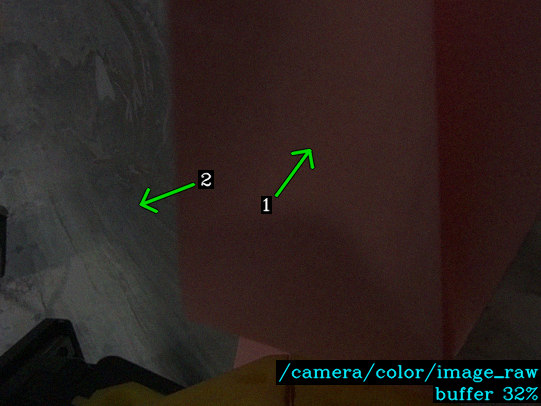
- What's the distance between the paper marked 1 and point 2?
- approximately 10.7 centimetres
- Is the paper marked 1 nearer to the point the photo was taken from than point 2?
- yes
